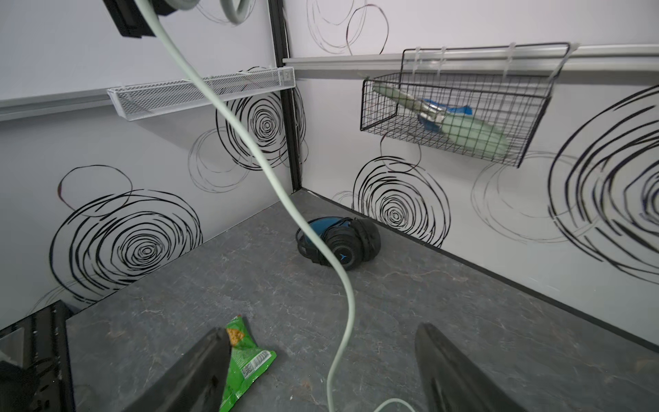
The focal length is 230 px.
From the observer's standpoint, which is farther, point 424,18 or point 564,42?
point 424,18

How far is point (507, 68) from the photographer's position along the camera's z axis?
0.388m

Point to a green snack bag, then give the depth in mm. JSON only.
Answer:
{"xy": [246, 364], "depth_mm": 369}

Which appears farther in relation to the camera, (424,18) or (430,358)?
(424,18)

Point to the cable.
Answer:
[350,313]

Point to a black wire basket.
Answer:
(445, 107)

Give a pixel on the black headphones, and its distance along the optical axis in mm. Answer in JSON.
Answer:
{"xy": [342, 242], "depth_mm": 529}

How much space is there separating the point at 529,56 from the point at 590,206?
0.280 m

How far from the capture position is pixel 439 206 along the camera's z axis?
2.019 ft

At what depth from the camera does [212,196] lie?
2.419 feet

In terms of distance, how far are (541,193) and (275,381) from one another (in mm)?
602

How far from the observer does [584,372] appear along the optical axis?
377mm

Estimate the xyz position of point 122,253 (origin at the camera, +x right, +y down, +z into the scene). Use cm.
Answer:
(-52.2, 12.0, 60.2)

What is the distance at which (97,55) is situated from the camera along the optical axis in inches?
18.29

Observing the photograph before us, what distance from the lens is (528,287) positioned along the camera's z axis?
1.740ft

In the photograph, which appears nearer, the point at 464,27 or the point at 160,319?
the point at 464,27

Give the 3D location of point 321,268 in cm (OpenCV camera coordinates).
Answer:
(-0.2, 15.0, 58.3)

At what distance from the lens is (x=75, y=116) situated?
0.469 meters

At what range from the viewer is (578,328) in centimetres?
43.2

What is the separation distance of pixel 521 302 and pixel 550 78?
1.312 feet

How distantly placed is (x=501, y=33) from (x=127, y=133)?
31.25 inches
